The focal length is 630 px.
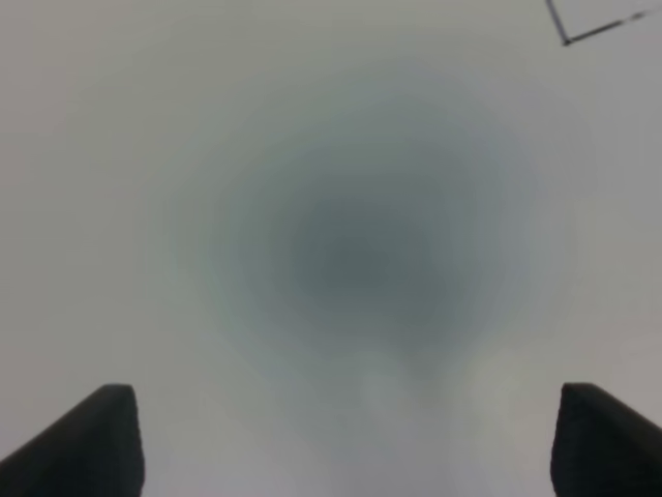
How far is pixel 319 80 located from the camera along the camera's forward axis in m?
0.399

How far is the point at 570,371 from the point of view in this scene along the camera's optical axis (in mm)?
377

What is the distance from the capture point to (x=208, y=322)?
0.412m

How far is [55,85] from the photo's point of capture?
16.76 inches

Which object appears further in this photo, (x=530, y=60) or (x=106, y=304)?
(x=106, y=304)

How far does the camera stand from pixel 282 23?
402 millimetres

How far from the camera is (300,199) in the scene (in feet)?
1.321

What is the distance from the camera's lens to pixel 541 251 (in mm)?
381

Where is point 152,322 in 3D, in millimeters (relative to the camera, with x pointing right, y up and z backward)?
(-117, -51, -418)

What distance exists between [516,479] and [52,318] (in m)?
0.316

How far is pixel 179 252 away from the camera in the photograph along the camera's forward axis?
0.415 meters

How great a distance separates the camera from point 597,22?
375mm

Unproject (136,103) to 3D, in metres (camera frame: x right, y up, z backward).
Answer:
(-0.128, 0.094, -0.418)

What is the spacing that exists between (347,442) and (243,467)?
70 mm

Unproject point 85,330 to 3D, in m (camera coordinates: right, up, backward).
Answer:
(-0.163, -0.057, -0.424)

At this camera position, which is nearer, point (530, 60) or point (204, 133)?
point (530, 60)

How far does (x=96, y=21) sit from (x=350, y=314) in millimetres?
255

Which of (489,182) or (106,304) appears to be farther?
(106,304)

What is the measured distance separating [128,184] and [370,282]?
173 millimetres

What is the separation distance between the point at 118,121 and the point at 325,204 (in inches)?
5.88

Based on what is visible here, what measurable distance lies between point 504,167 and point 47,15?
317 millimetres
